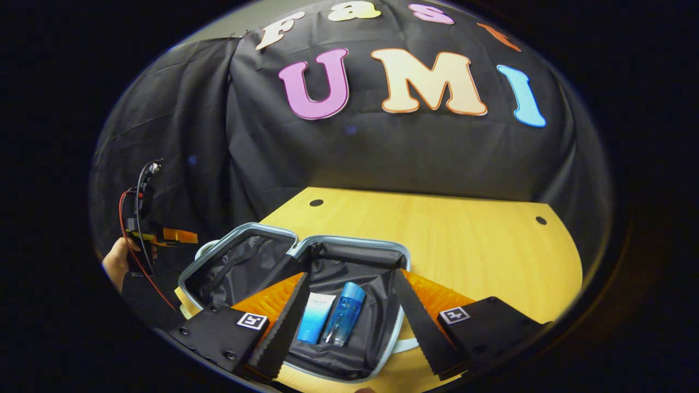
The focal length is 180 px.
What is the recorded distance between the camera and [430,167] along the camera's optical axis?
567 millimetres

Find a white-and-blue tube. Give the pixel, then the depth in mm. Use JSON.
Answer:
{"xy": [315, 318], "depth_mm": 228}

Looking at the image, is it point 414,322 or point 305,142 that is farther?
point 305,142

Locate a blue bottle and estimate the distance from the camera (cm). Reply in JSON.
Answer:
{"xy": [344, 314], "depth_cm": 23.3}

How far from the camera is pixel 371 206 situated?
0.611m

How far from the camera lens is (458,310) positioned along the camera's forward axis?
62mm

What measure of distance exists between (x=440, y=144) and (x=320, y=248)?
0.523 metres

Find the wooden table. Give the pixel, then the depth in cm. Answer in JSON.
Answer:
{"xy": [463, 239], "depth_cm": 39.8}

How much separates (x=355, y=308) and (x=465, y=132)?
0.642 m

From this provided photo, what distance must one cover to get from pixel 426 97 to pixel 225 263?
2.630ft

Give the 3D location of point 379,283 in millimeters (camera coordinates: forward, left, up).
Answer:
(302, -59, -180)

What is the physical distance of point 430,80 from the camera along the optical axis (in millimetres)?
404

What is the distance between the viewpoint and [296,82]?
1.734 feet

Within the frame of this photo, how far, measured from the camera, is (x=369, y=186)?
68.9 cm

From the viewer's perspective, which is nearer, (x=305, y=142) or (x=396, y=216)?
(x=396, y=216)

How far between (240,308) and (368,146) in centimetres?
62.1

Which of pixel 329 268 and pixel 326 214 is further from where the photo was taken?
pixel 326 214

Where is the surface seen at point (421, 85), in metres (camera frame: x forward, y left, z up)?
(0.424, -0.240, 0.440)

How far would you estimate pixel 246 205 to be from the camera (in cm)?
90.1

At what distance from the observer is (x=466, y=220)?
0.468m

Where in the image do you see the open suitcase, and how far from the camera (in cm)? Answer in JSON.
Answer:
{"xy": [349, 244], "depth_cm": 35.1}
